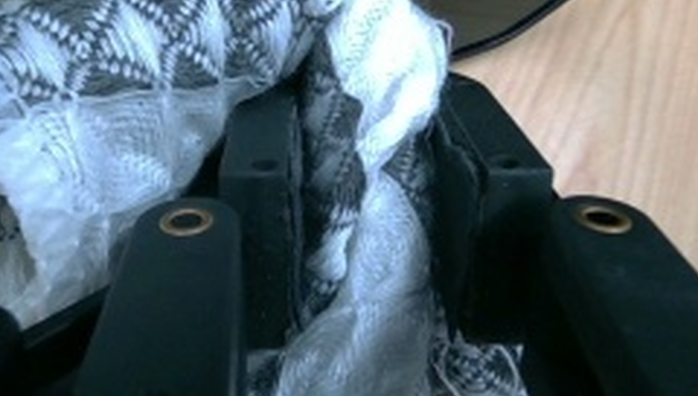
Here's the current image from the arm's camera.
the bunched white patterned cloth seen at x=135, y=109 depth (from camera)	8 centimetres
which farther the spot at x=571, y=109 or the spot at x=539, y=161	the spot at x=571, y=109
the spot at x=109, y=228 depth from viewpoint	8 centimetres
depth at the spot at x=682, y=196	15 centimetres
depth at the spot at x=295, y=77	9 centimetres
